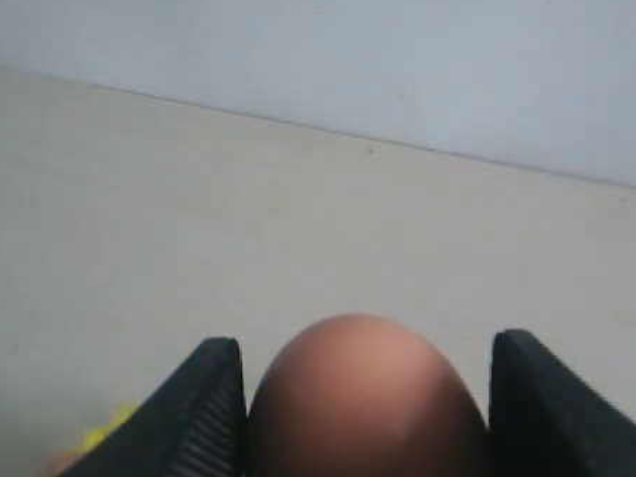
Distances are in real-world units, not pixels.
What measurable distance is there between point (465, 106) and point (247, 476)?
1.153ft

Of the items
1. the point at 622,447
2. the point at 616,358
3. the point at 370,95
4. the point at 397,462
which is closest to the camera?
the point at 622,447

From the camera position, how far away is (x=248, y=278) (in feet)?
1.400

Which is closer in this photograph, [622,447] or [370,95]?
[622,447]

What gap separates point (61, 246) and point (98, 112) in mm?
137

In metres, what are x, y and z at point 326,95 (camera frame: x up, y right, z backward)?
(0.098, 0.006, -0.475)

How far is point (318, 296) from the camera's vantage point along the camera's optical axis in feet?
1.338

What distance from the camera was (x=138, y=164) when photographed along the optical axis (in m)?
0.511

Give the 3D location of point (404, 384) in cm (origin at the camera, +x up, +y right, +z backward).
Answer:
(-2.2, 1.3, -10.6)

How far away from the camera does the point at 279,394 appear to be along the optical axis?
0.110 m

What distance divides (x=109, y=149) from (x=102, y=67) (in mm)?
81

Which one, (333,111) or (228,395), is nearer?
(228,395)

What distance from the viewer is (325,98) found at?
47.8cm

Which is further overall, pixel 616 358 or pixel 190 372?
pixel 616 358

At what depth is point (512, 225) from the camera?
41.4 centimetres

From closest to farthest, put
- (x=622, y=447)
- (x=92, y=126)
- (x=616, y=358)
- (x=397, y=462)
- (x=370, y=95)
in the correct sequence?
1. (x=622, y=447)
2. (x=397, y=462)
3. (x=616, y=358)
4. (x=370, y=95)
5. (x=92, y=126)

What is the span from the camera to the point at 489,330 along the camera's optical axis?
14.67 inches

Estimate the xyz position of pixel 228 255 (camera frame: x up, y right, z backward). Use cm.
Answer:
(-1.0, -5.6, -44.1)

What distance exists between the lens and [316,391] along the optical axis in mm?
106

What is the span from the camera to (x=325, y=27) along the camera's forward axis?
1.412 ft

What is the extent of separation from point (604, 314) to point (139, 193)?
311mm

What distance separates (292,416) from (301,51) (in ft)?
1.245

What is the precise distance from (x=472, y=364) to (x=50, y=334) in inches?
9.68
